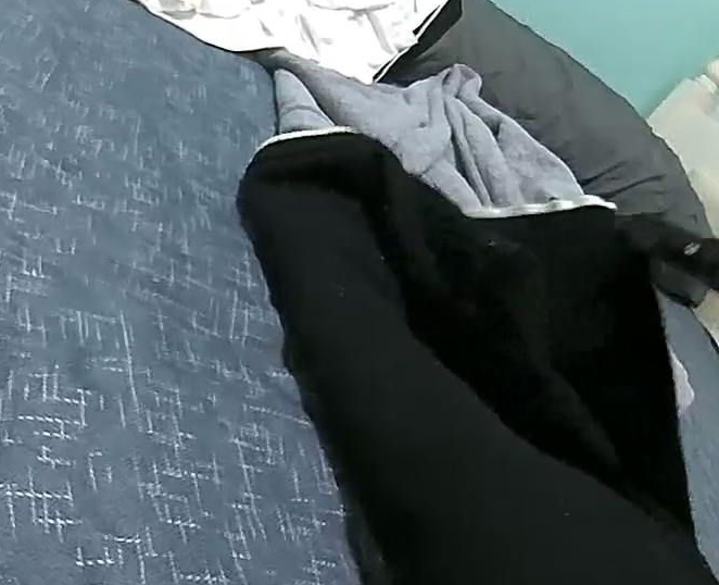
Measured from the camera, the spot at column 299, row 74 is 524 millimetres away.
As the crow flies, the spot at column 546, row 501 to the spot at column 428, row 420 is 50 millimetres.
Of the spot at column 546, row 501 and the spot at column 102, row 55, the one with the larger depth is the spot at column 102, row 55.
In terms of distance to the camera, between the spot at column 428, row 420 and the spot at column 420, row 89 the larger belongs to the spot at column 420, row 89.
